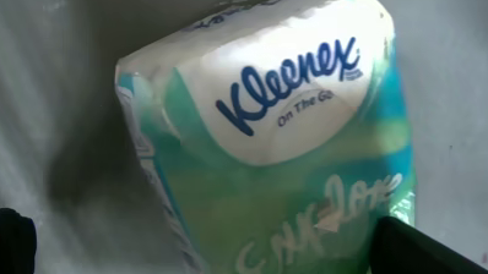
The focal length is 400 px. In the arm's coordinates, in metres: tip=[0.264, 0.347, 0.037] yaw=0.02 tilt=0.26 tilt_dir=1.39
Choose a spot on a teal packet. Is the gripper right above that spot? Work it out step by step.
Teal packet: pixel (261, 98)
Spot straight below the gripper: (197, 233)
Error right in the picture ≈ 0.011 m
Error up in the picture ≈ 0.037 m
Picture right, in the arm's axes = (cos(yaw), sin(yaw)) = (cos(0.02), sin(0.02)) = (1.000, 0.020)
Picture up, in the arm's axes = (-sin(yaw), cos(yaw)) = (-0.020, 1.000)
Move = error right × picture right + error up × picture up = 0.011 × (1.000, 0.020) + 0.037 × (-0.020, 1.000) = (0.010, 0.037) m
Goal = tip + move = (0.264, 0.347) + (0.010, 0.037) = (0.274, 0.384) m
Length of the move = √(0.010² + 0.037²) = 0.038 m
Lined up (within 0.02 m)? 0.038 ≥ 0.02, so no
